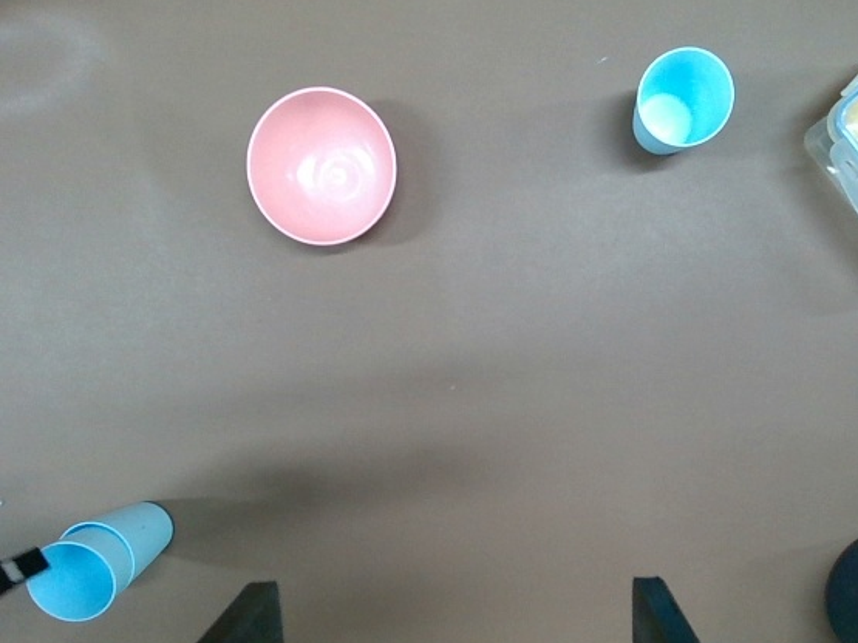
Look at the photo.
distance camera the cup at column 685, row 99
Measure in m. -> approximately 0.540 m
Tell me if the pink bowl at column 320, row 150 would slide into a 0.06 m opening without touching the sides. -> no
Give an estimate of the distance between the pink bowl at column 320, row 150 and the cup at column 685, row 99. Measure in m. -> approximately 0.340 m
